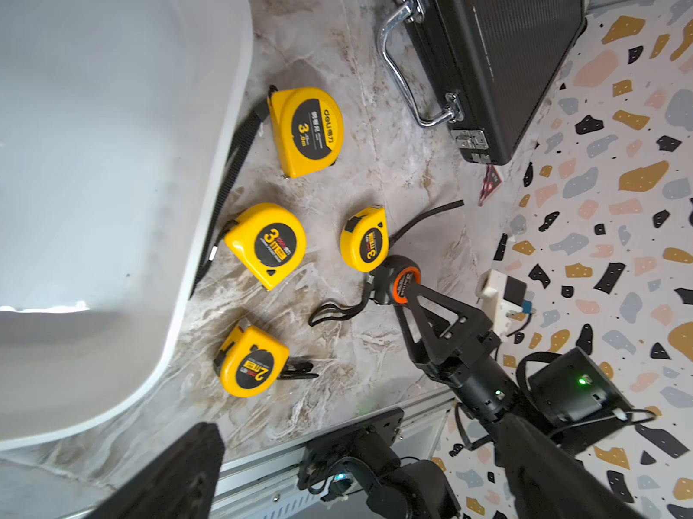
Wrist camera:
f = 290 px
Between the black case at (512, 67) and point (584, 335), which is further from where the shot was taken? Point (584, 335).
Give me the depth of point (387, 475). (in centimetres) 36.9 centimetres.
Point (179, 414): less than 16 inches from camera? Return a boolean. True
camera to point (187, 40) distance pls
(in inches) 7.4 inches.
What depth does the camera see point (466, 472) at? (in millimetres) 632 millimetres.
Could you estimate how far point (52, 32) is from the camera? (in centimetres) 15.7 centimetres.
